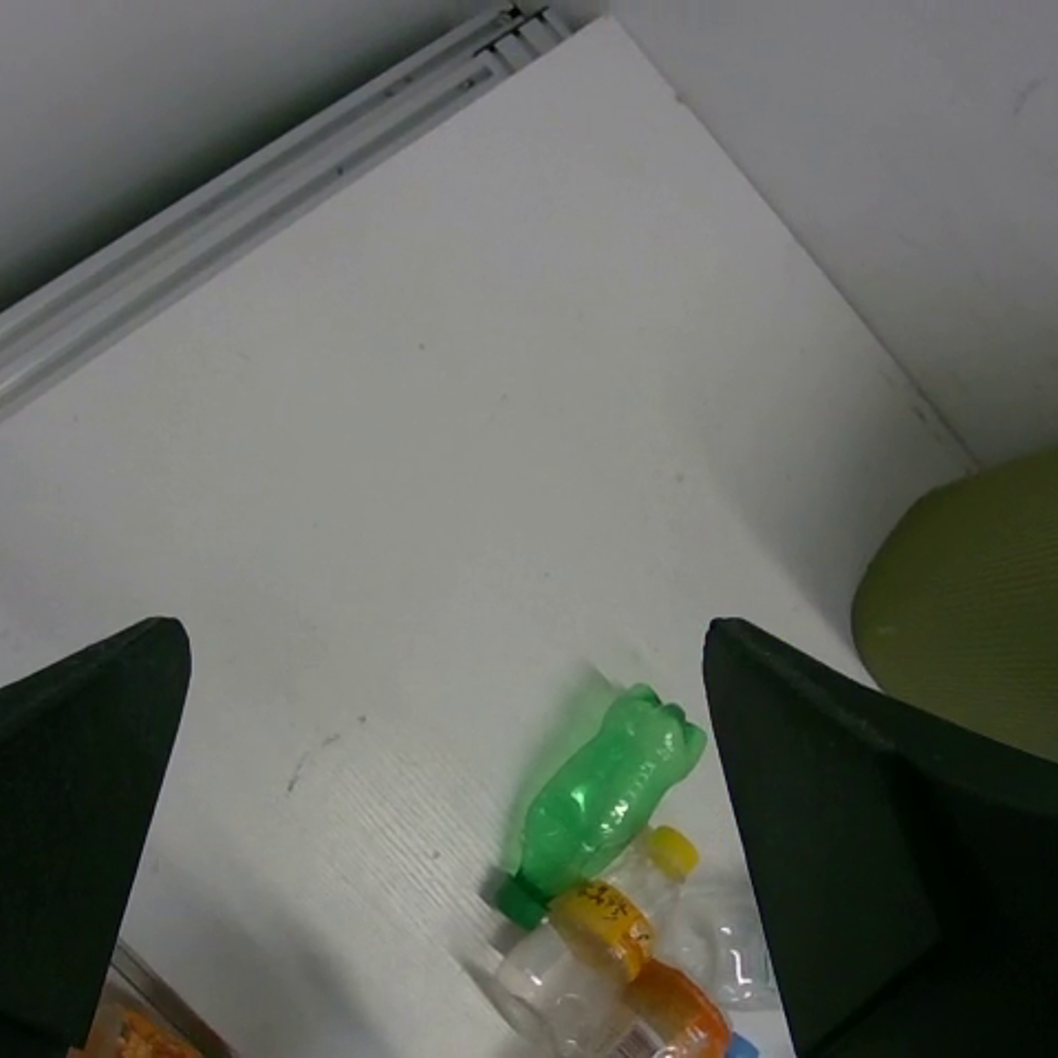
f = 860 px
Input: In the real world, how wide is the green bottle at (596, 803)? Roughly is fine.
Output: 6 centimeters
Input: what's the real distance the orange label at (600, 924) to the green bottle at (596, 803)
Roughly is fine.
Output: 7 centimeters
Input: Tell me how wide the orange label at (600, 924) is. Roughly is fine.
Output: 6 centimeters
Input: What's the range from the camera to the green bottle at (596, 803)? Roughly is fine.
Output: 50 centimeters
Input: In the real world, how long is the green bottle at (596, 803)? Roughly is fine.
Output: 16 centimeters
